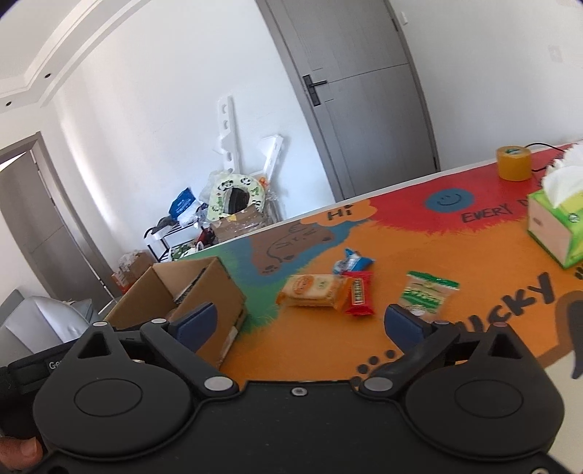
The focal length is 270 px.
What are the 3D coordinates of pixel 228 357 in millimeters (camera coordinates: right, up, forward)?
(-89, -147, 318)

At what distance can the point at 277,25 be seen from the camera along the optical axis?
141.9cm

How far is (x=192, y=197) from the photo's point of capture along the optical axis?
2.079 meters

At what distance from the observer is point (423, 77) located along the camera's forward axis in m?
1.431

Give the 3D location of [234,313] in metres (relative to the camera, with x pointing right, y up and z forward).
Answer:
(-0.082, -0.091, 0.335)

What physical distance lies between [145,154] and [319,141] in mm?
1417

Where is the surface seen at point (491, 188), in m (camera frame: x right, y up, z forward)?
(0.358, 0.099, 0.408)

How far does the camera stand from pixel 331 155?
187.3 cm

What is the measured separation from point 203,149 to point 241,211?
2.047 feet

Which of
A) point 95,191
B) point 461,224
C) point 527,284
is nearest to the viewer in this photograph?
point 527,284

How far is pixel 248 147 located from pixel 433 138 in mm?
1353

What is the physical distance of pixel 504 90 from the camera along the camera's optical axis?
0.707 meters

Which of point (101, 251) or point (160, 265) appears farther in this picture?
point (101, 251)

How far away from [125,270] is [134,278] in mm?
120

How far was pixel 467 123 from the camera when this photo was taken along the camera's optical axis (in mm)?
1142

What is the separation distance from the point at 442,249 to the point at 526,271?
0.415ft

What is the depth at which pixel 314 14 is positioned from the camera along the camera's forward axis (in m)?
1.367

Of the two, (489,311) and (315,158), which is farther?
(315,158)

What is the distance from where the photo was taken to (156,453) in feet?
0.109

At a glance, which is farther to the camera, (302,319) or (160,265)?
(160,265)

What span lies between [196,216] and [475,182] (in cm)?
179.0

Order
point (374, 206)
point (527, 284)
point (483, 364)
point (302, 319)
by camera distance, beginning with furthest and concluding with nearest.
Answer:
point (374, 206) > point (302, 319) > point (527, 284) > point (483, 364)

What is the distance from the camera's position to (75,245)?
2114 mm
